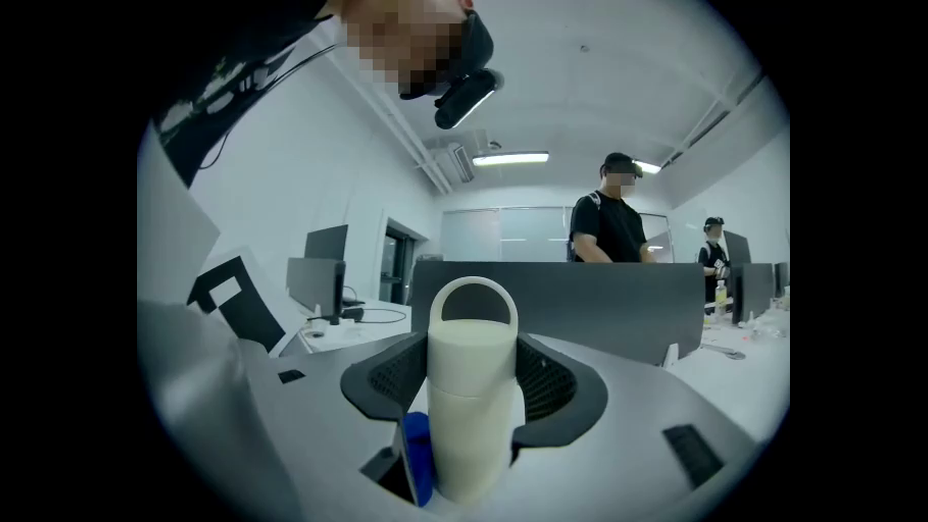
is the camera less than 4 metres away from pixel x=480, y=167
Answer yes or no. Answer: yes
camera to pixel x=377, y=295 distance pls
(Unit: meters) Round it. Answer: 1.8 metres
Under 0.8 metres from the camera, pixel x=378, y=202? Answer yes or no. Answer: no
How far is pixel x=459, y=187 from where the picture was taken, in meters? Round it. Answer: 3.0 metres
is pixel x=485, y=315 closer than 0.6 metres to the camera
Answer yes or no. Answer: yes
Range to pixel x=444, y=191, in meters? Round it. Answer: 3.0 metres
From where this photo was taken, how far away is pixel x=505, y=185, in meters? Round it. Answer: 2.7 metres
